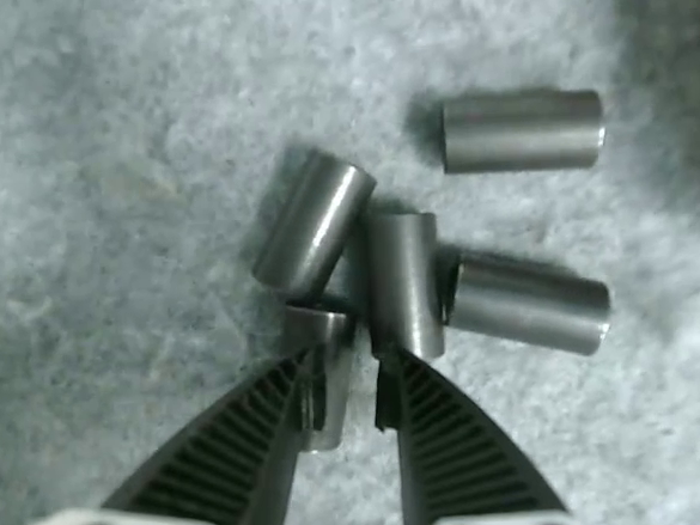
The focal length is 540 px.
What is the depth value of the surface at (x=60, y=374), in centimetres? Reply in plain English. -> The scene depth at the surface at (x=60, y=374) is 15.0 cm.
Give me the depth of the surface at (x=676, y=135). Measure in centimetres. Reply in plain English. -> The scene depth at the surface at (x=676, y=135) is 12.7 cm.
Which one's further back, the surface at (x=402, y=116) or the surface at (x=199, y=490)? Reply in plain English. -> Measured from the camera, the farther of the surface at (x=402, y=116) and the surface at (x=199, y=490) is the surface at (x=402, y=116).
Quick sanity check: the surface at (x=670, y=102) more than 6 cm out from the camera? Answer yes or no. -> Yes.
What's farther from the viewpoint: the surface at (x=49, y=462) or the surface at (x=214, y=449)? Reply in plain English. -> Between the surface at (x=49, y=462) and the surface at (x=214, y=449), the greater distance from the camera belongs to the surface at (x=49, y=462).
